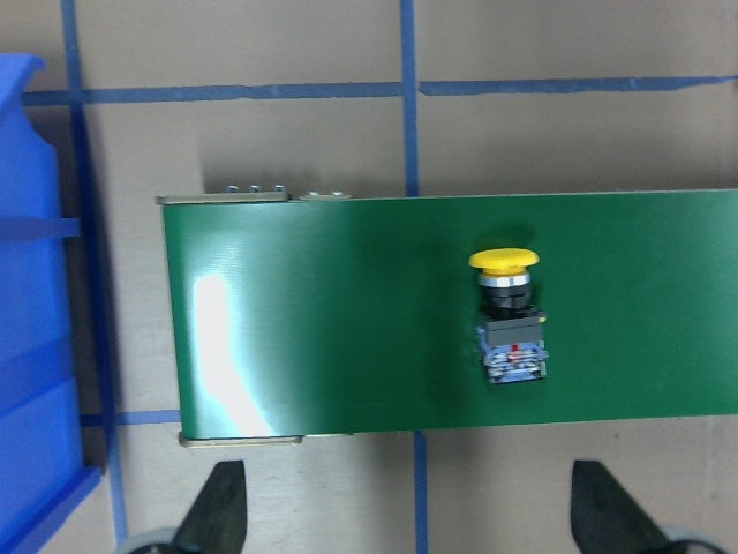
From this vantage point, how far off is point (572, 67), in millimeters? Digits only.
397
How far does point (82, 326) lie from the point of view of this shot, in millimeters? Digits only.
406
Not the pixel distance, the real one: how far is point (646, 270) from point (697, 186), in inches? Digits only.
4.7
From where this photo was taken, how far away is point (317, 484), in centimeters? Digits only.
42.9
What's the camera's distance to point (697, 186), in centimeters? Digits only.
41.2
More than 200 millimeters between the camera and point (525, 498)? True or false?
True
